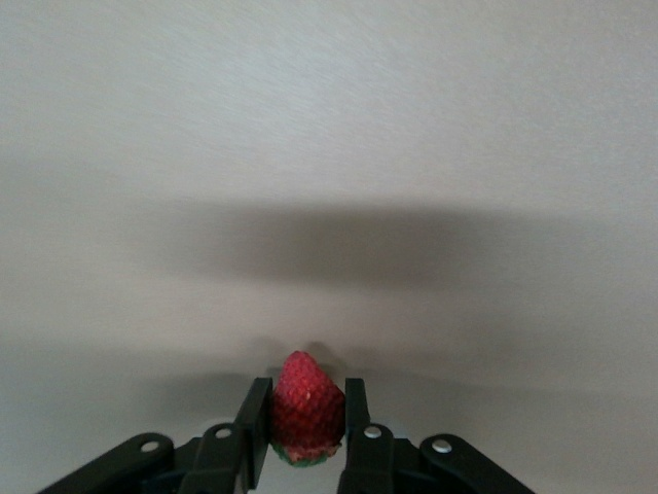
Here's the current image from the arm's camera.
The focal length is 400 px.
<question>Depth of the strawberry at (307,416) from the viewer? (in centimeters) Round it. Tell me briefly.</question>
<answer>Close to 14 cm.</answer>
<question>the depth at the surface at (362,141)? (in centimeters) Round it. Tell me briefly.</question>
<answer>Estimated at 15 cm.</answer>
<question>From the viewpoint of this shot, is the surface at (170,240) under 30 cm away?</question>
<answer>Yes</answer>
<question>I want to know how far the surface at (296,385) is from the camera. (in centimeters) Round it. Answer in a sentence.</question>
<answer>It's roughly 14 cm from the lens.</answer>
